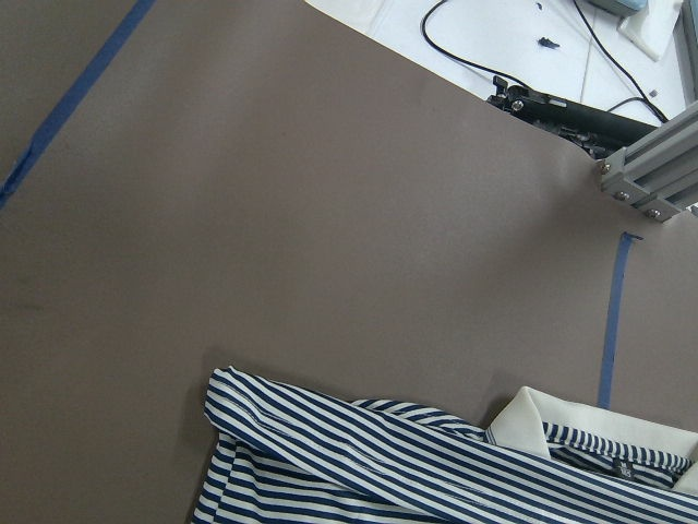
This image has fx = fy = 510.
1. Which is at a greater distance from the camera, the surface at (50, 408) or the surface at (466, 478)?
surface at (466, 478)
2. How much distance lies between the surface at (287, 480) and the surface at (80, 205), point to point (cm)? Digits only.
19.1
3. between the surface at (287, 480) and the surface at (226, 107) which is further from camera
surface at (226, 107)
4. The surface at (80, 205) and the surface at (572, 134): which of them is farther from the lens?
surface at (572, 134)
